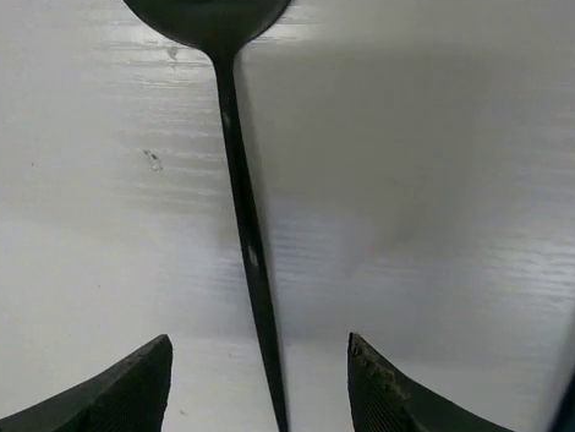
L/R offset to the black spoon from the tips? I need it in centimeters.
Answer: 1.1 to the left
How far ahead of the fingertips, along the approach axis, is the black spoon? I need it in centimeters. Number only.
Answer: 5.3
